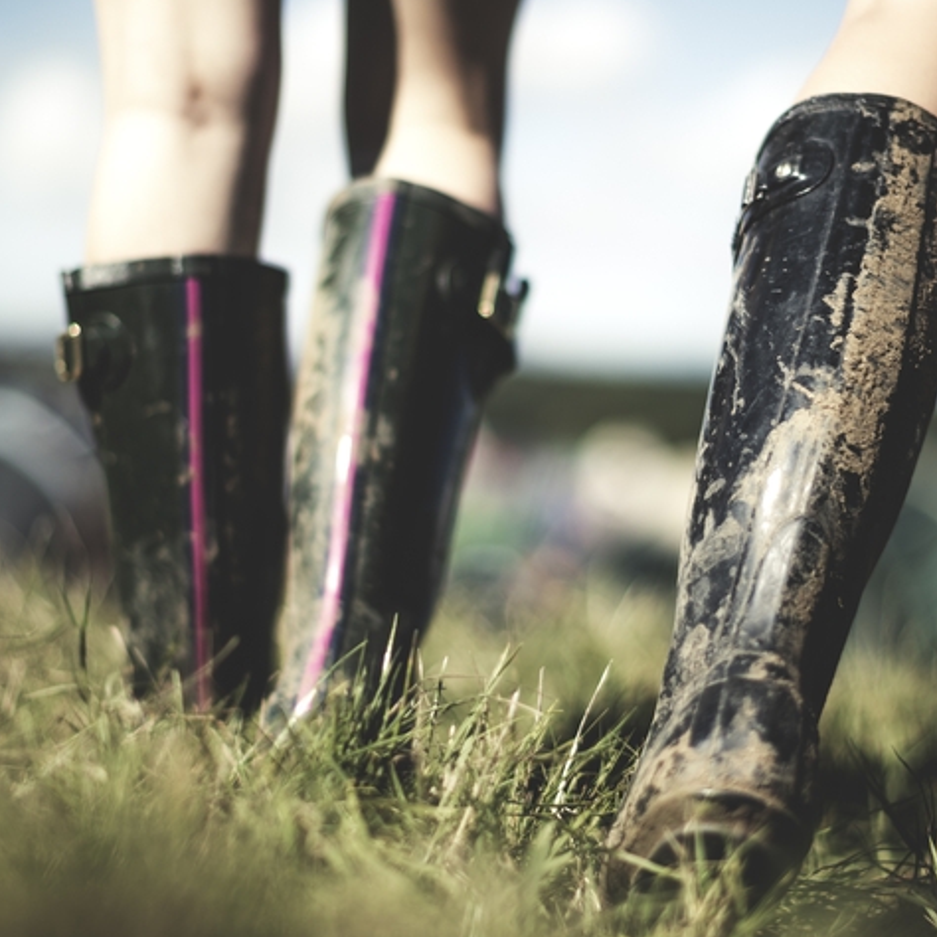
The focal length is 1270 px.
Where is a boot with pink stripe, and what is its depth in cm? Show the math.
Location: (384, 427)
Edges: (321, 706), (433, 192)
Size in pixels = √((433 - 321)² + (706 - 192)²) = 526 px
True size ≈ 31.3 cm
Depth = focal length · true size / size in pixels = 1270 · 31.3 / 526 = 75.6 cm
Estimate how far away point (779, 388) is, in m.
0.562
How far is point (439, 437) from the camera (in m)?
0.769
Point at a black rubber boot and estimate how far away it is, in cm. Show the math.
Location: (799, 471)
Edges: (696, 860), (896, 101)
Size in pixels = √((896 - 696)² + (860 - 101)²) = 785 px
True size ≈ 34.5 cm
Depth = focal length · true size / size in pixels = 1270 · 34.5 / 785 = 55.8 cm
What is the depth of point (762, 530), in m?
0.551
